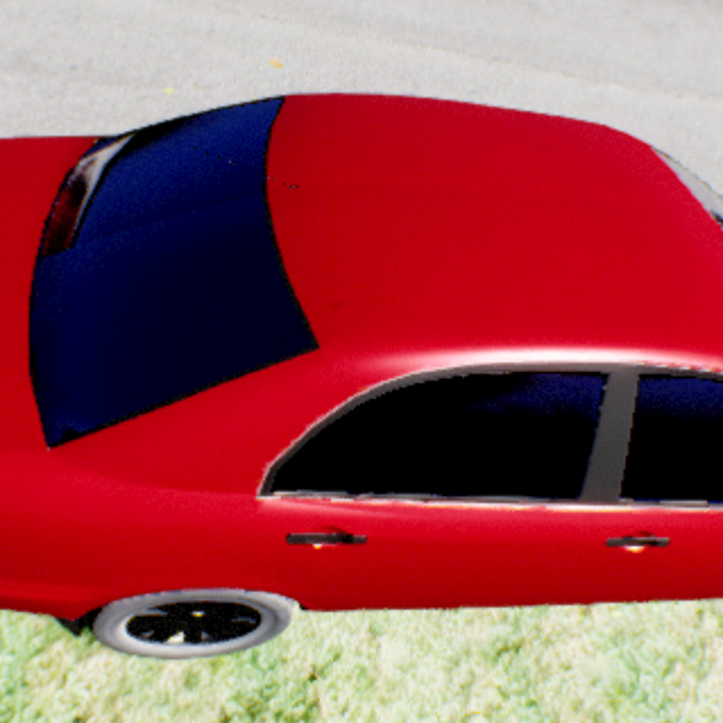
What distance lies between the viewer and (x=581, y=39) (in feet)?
22.3

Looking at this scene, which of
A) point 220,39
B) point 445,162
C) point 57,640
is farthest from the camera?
point 220,39

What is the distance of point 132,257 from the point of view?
2.30 m

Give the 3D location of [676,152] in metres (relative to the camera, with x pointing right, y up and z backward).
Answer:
(2.57, 1.71, -6.02)

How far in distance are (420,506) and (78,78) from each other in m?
4.13

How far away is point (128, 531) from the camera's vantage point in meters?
2.07

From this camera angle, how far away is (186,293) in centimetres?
216

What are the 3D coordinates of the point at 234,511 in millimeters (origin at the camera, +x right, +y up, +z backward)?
(-375, -437, -2114)

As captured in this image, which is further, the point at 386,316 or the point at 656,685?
the point at 656,685

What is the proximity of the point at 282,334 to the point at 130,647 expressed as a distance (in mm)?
1438

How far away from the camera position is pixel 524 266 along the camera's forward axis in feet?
7.43

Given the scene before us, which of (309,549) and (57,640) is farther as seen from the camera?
(57,640)

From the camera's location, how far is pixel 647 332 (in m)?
2.24

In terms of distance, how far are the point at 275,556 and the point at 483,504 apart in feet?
2.22

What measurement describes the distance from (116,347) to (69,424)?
0.84 feet

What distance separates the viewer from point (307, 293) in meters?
2.09

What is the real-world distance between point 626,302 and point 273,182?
3.90ft

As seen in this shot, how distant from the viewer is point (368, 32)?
6041 millimetres

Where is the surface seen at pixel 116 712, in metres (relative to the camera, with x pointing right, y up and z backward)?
(-0.92, -1.31, -2.70)

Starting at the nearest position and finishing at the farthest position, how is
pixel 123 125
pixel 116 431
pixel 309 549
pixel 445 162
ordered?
pixel 116 431 < pixel 309 549 < pixel 445 162 < pixel 123 125

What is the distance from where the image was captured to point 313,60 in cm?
563

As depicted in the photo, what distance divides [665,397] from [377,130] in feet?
4.37

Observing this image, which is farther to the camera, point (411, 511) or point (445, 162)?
point (445, 162)
